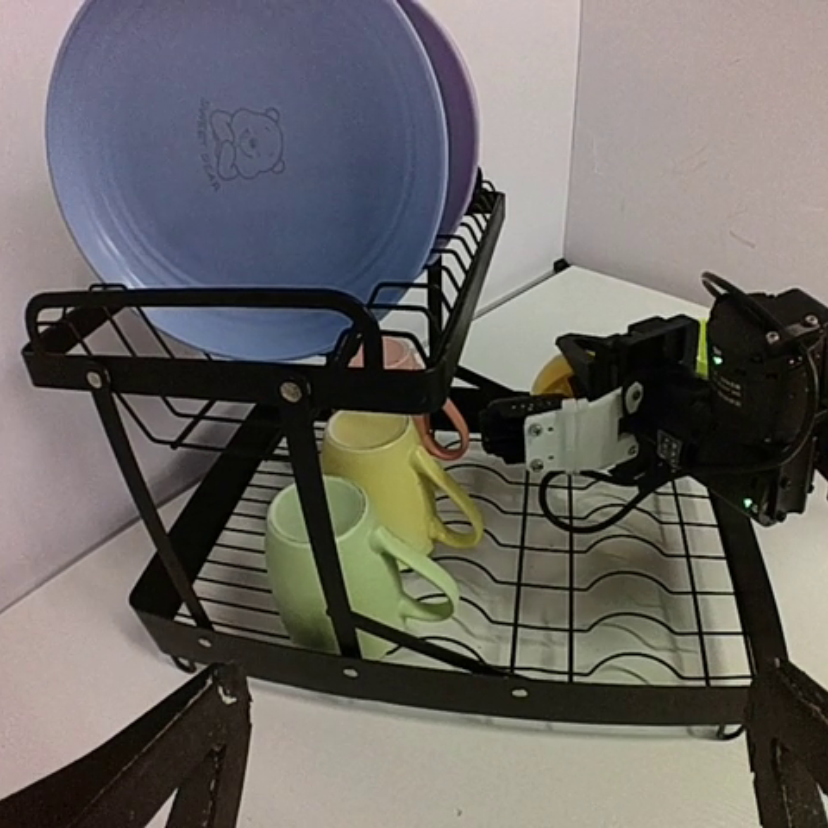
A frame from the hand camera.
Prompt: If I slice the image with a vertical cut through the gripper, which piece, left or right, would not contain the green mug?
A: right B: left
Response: A

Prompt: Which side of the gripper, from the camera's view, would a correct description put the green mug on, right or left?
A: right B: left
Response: B

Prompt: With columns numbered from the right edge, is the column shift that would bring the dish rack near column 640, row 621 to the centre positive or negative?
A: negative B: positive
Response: B

